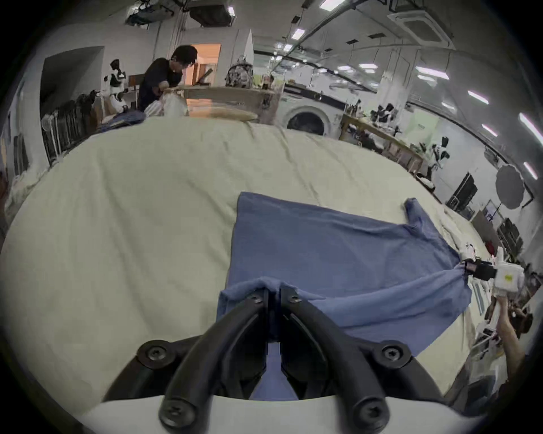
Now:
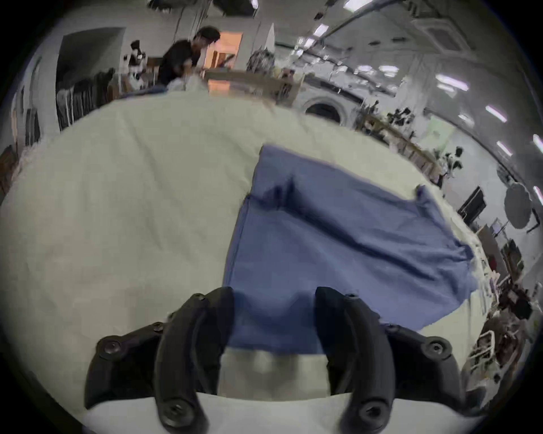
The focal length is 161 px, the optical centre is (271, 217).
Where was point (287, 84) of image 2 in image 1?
[267, 95]
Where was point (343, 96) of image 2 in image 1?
[325, 103]
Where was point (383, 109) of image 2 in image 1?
[366, 107]
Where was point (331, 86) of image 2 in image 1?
[312, 92]
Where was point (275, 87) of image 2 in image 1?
[256, 100]
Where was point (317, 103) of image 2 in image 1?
[298, 113]
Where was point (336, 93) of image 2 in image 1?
[317, 100]
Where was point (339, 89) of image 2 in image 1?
[320, 96]
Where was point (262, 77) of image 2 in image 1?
[242, 91]
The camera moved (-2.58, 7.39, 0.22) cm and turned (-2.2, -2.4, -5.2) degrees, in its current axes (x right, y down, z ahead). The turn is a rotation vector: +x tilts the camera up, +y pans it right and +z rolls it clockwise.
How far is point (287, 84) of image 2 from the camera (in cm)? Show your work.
In image 1: (267, 95)
Lens distortion: too large to triangulate
Depth ~ 107.7 cm
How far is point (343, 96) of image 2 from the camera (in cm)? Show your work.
In image 1: (325, 103)
Lens distortion: too large to triangulate
Depth ~ 103.5 cm
